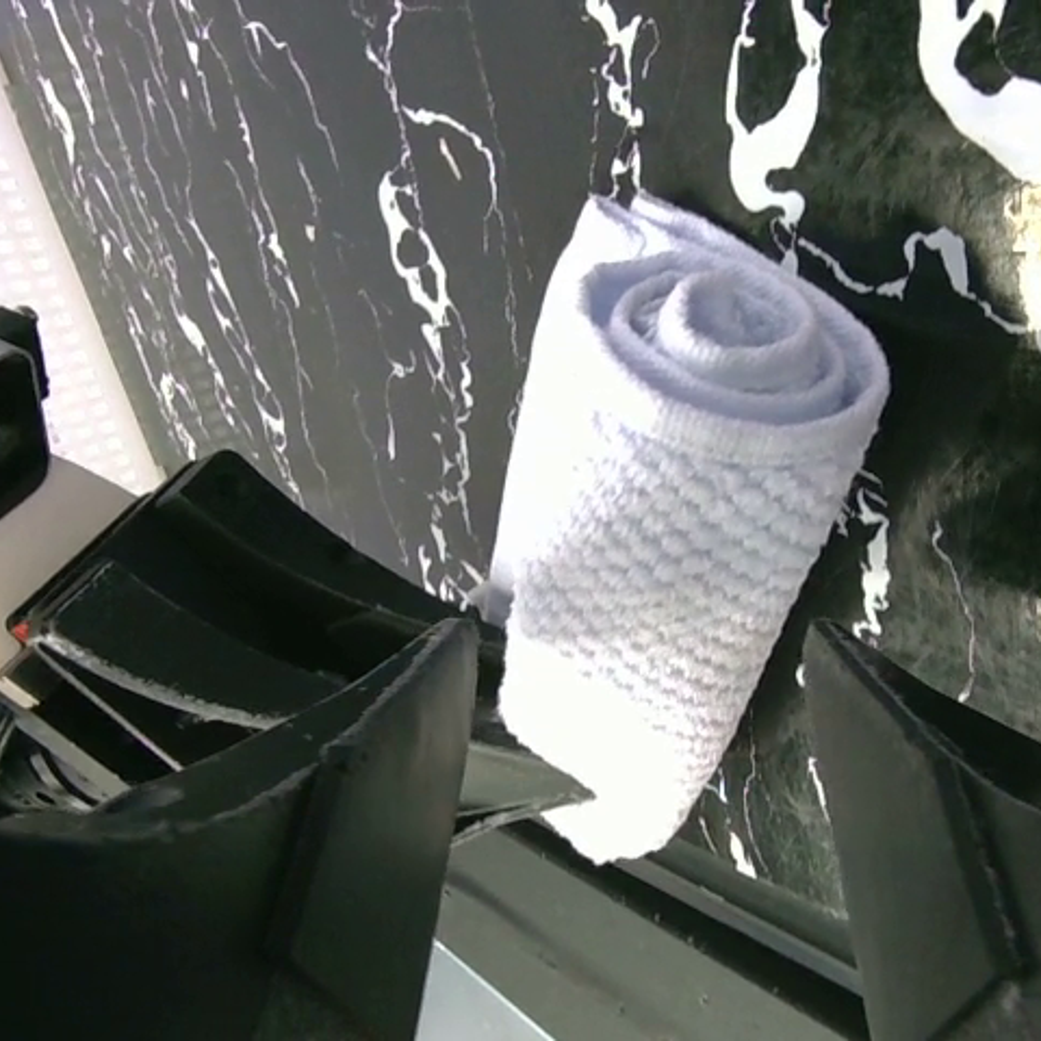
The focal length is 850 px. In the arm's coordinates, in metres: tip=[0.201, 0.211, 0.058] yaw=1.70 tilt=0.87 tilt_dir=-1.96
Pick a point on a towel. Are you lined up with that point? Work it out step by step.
Towel: pixel (705, 400)
Spot straight below the gripper: (653, 631)
Error right in the image ≈ 0.008 m
Error up in the image ≈ 0.044 m
Image right, in the arm's axes = (cos(yaw), sin(yaw)) = (cos(1.70), sin(1.70)) = (-0.129, 0.992)
Image up, in the arm's axes = (-sin(yaw), cos(yaw)) = (-0.992, -0.129)
Move = error right × image right + error up × image up = 0.008 × (-0.129, 0.992) + 0.044 × (-0.992, -0.129) = (-0.045, 0.002) m
New position = tip + move = (0.201, 0.211) + (-0.045, 0.002) = (0.156, 0.213) m
Distance to move = √((-0.045)² + 0.002²) = 0.045 m
Lined up (within 0.02 m)? 0.045 ≥ 0.02, so no
